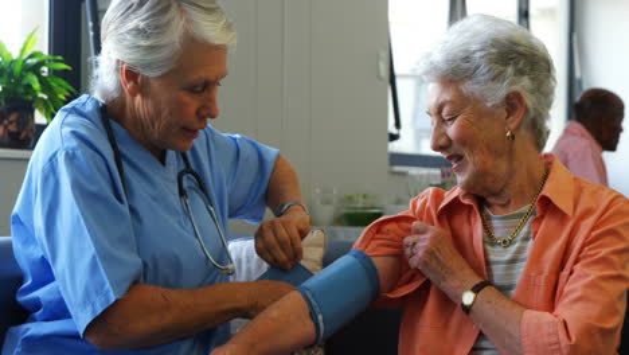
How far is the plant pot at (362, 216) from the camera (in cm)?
400.8
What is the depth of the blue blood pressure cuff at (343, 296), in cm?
156.1
